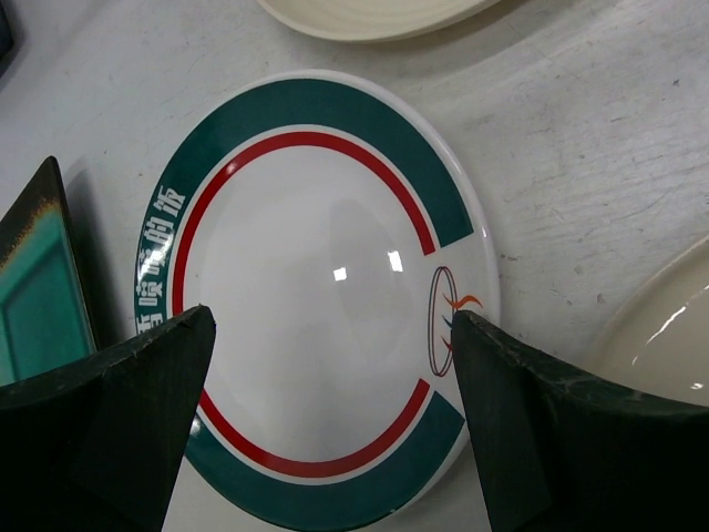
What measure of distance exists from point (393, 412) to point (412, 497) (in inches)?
1.30

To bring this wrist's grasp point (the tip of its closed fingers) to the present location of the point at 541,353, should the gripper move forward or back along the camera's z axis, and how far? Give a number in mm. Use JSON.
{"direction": "back", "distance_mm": 47}

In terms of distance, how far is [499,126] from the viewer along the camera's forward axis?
16.4cm

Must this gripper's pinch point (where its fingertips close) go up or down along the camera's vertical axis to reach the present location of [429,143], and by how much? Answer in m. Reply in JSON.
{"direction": "up", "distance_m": 0.063}

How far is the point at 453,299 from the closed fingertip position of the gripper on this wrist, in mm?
50

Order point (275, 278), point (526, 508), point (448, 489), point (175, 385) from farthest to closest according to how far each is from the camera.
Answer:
point (275, 278)
point (448, 489)
point (175, 385)
point (526, 508)

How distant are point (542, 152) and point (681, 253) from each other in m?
0.06

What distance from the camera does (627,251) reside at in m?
0.14

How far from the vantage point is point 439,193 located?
16.3 cm

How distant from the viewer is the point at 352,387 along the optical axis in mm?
197

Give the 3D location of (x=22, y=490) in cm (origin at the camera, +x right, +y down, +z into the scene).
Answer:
(-4.9, 3.4, 6.6)

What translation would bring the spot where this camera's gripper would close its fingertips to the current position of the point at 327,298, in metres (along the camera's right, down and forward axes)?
(-0.003, -0.003, 0.056)

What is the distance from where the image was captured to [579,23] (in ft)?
0.49

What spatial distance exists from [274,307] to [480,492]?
0.407 ft

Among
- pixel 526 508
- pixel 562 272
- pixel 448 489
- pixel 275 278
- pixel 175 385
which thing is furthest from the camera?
pixel 275 278

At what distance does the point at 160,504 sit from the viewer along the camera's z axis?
110 millimetres

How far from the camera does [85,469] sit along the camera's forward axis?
0.260 feet

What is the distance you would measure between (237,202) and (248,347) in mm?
78

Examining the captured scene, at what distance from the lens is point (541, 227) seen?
0.16m

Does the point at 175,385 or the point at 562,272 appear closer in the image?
the point at 175,385

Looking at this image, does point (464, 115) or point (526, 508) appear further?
point (464, 115)

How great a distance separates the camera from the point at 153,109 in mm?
280

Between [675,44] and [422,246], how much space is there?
0.10 meters

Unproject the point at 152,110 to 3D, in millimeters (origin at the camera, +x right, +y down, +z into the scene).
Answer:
(-126, -104, 280)

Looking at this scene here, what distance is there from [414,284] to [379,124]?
0.07m

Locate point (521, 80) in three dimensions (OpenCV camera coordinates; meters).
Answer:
(0.065, -0.071, 0.160)
